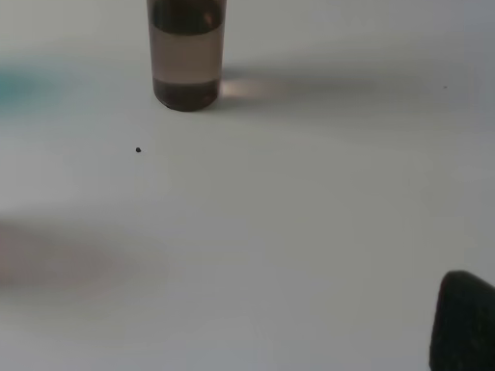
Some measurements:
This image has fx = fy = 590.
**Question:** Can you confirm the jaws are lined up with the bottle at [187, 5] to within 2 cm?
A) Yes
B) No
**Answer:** A) Yes

